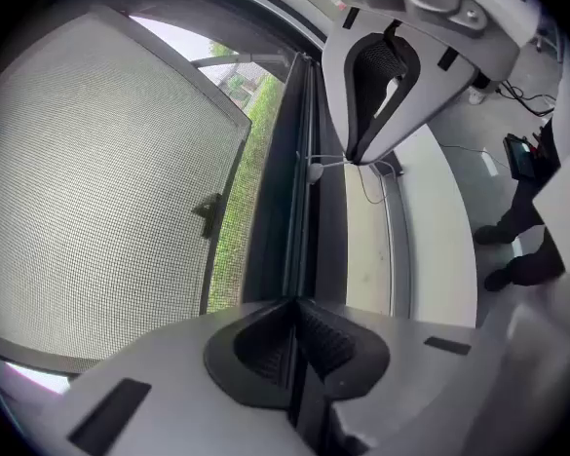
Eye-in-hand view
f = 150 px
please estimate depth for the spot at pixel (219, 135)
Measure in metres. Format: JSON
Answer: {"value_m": 0.429}
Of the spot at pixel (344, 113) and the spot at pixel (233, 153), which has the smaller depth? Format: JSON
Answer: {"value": "spot at pixel (344, 113)"}
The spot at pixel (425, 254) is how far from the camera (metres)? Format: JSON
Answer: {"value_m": 0.509}
